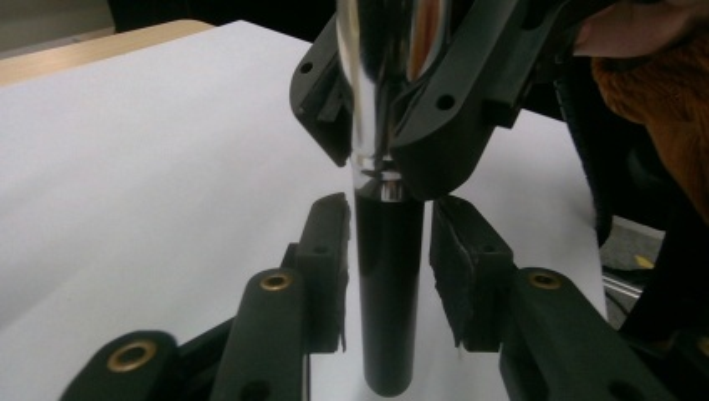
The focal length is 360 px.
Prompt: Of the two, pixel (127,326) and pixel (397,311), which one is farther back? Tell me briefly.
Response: Pixel (127,326) lies farther out.

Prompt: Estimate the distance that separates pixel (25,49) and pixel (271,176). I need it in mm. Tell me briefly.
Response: Roughly 1564 millimeters.

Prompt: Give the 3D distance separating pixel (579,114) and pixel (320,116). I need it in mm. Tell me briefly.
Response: I'd say 224 millimeters.

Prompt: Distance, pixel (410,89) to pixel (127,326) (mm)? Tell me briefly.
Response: About 180 millimeters.

